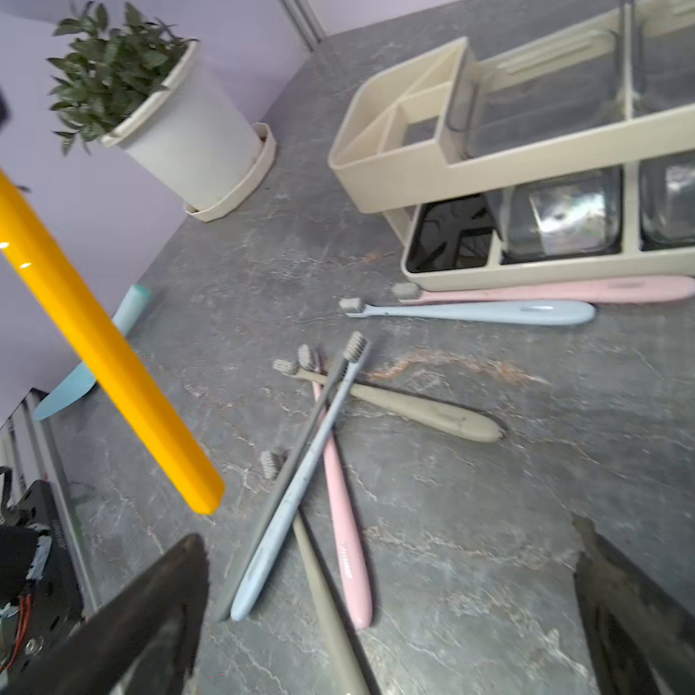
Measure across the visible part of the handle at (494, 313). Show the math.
Actual span: about 16.0 cm
Edges: (366, 313), (594, 313)
Apparent span = 594 - 366 = 228 px
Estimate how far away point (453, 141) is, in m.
0.195
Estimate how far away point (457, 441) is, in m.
0.234
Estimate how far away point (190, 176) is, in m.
0.489
